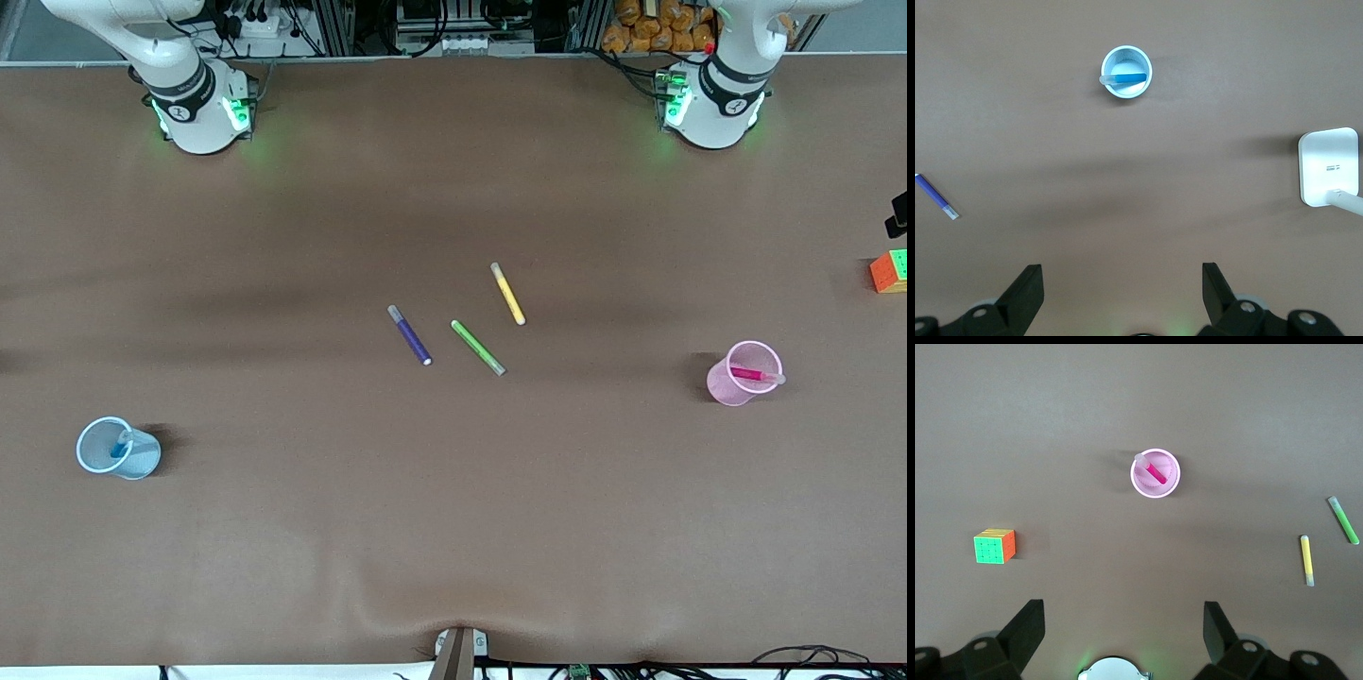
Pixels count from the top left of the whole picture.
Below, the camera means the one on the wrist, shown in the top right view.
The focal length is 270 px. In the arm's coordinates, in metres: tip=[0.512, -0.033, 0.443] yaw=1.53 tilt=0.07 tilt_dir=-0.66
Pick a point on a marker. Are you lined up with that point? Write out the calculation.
Marker: pixel (1128, 78)
Going straight down, the gripper lands at: (1141, 161)
Offset right in the image ≈ -0.021 m
Offset up in the image ≈ 0.170 m
Image right, in the arm's axes = (cos(yaw), sin(yaw)) = (cos(1.53), sin(1.53)) = (0.041, 0.999)
Image up, in the arm's axes = (-sin(yaw), cos(yaw)) = (-0.999, 0.041)
Move = offset right · image right + offset up · image up = -0.021 · (0.041, 0.999) + 0.170 · (-0.999, 0.041) = (-0.171, -0.014) m
New position = tip + move = (0.512, -0.033) + (-0.171, -0.014) = (0.341, -0.047) m
Distance to move = √((-0.171)² + (-0.014)²) = 0.172 m
Lined up (within 0.02 m)? 0.172 ≥ 0.02, so no
